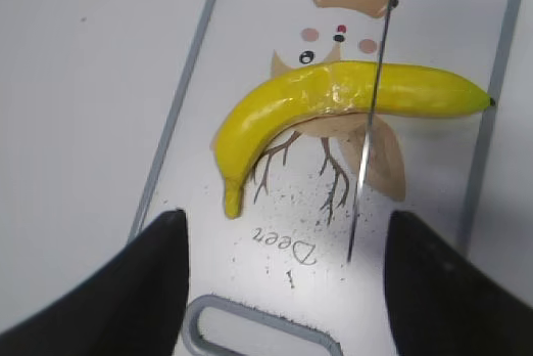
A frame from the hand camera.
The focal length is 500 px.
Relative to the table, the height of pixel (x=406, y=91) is 3.4 centimetres.
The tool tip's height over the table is 21.6 centimetres.
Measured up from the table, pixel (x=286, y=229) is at 0.0 centimetres.
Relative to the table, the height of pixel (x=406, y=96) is 3.3 centimetres.
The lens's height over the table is 33.9 centimetres.
